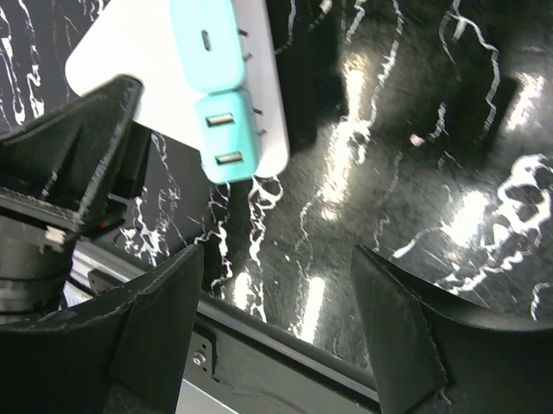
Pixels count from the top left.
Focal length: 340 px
what is distance of the point at [356, 114] to the camera
=> 20.1 centimetres
Please tell me whether the point at [320, 97] or the point at [114, 266] is farther from the camera.
=> the point at [114, 266]
From where this photo was taken, how far away is the point at [13, 189]?
=> 17.4 centimetres
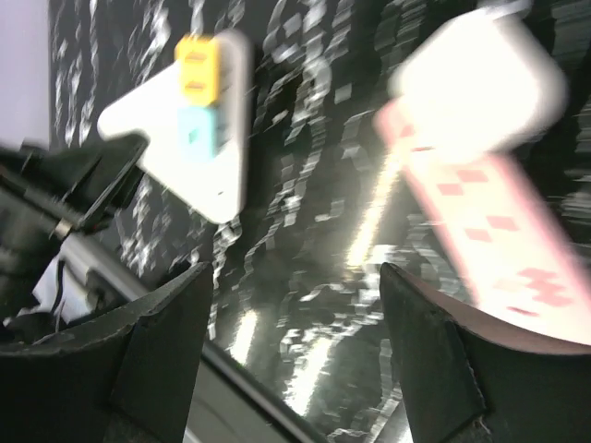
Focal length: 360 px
what is distance of the point at [338, 42] to the camera
=> 25.5 centimetres
Please tell me whether the point at [383, 259] or the point at [328, 427] is farther from the camera.
=> the point at [328, 427]
From where this photo was taken, how far away is the point at [211, 142]?
=> 25.4 centimetres
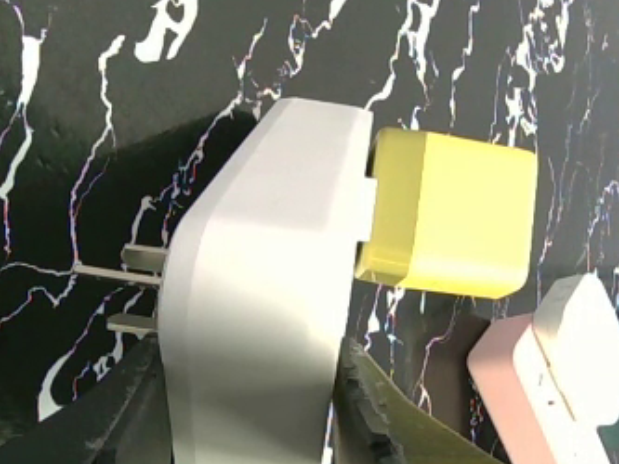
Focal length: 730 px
what is distance of the point at [383, 398] to the camera
=> 11.3 centimetres
Please tell me whether the point at [582, 0] or the point at [132, 442] is farther from the camera.
=> the point at [582, 0]
From where this photo was taken, how far away is the point at [95, 424]?
=> 9.4 centimetres
